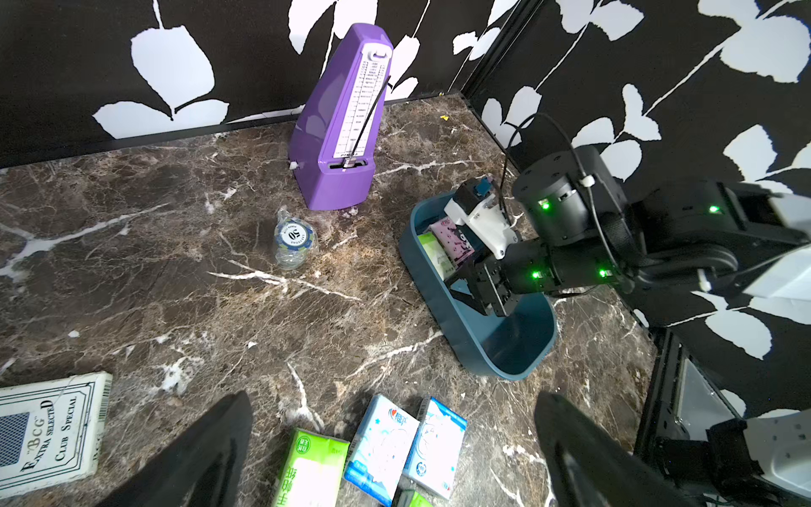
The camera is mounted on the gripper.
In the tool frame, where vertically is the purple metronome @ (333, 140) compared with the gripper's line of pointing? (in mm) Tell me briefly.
Moving 41mm up aligns it.
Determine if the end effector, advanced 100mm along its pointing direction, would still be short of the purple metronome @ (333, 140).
yes
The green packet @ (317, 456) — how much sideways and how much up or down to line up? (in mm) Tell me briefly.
Adjust 72mm to the left and 181mm down.
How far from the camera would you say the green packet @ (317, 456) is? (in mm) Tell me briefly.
I'd estimate 251mm.
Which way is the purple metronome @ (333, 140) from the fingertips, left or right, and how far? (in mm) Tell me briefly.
Estimate: 75mm to the left.
